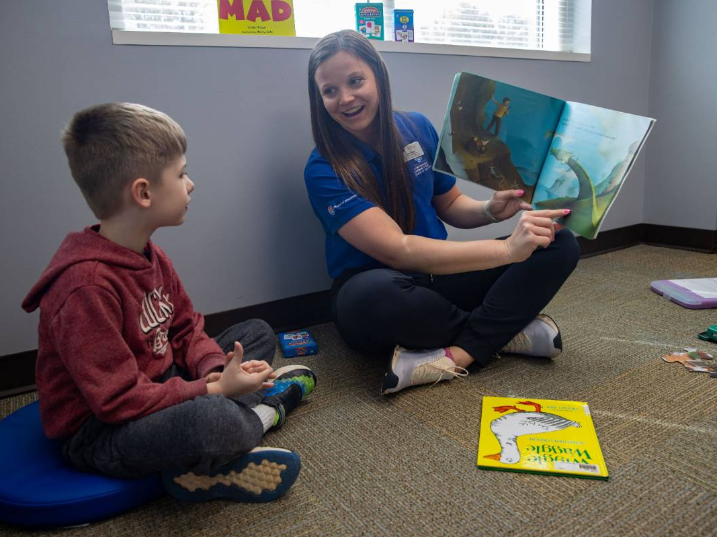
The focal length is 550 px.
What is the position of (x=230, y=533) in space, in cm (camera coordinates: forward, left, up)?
(76, 18, -37)

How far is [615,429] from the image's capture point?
97 centimetres

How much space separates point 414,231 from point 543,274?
0.32 meters

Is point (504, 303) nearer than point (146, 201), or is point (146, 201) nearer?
point (146, 201)

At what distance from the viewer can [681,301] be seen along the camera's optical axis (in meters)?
1.64

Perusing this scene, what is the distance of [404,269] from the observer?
3.93ft

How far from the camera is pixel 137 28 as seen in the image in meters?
1.36

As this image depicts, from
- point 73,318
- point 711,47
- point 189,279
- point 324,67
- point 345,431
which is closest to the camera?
point 73,318

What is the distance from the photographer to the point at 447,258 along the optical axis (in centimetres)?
112

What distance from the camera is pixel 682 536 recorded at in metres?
0.71

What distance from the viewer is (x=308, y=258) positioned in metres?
1.63

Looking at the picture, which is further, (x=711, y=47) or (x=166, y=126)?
(x=711, y=47)

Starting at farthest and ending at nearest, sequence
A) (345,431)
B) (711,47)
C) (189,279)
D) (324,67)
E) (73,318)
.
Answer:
(711,47), (189,279), (324,67), (345,431), (73,318)

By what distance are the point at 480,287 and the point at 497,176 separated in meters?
0.29

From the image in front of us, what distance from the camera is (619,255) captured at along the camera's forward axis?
2325 mm

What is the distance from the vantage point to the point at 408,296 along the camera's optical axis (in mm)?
1156

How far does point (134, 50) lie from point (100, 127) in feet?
1.91

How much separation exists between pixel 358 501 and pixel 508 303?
1.92 ft

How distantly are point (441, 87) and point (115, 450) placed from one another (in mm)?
1493

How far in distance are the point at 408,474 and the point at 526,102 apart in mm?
751

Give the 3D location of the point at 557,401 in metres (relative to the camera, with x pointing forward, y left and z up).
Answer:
(1.06, -0.38, -0.26)

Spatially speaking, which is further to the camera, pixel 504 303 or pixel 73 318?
pixel 504 303

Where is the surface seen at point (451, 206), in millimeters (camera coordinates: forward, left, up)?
(1492, -253, 169)
